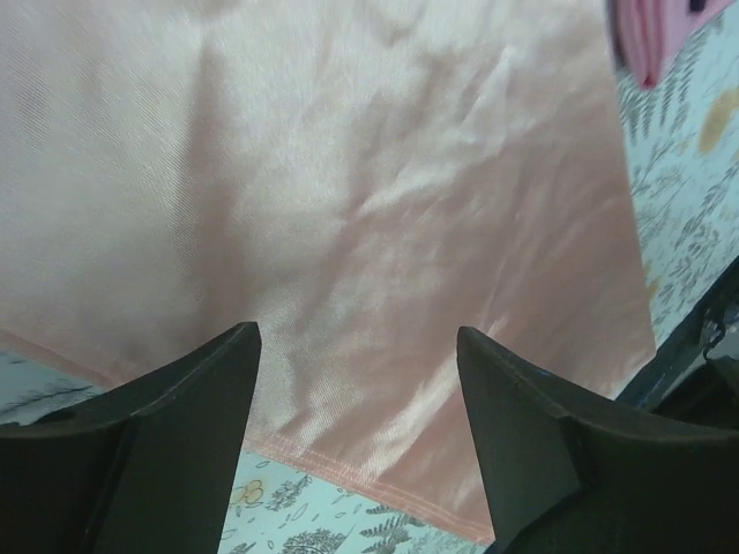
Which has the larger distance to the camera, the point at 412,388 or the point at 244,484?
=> the point at 412,388
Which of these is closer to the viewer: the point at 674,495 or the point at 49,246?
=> the point at 674,495
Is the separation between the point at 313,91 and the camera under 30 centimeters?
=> yes
